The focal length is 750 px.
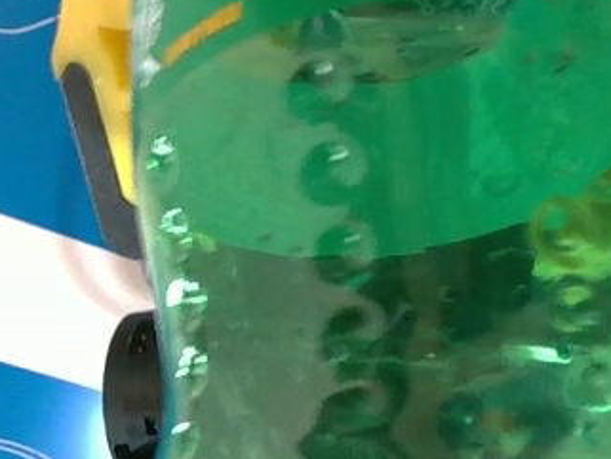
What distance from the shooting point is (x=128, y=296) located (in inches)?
26.66

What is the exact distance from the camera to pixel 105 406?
238 mm

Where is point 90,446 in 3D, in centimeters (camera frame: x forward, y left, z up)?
(69.8, 19.4, -19.8)

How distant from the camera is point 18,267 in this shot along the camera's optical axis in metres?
0.662

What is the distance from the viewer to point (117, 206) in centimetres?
13.4

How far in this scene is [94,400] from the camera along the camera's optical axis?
0.693 m

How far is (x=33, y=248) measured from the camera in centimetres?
66.1

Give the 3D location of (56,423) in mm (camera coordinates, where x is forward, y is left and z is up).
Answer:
(689, 221, -174)

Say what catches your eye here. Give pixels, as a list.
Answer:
- green bottle [410, 360]

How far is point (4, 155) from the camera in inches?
25.37

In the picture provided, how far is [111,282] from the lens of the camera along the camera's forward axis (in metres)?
0.673
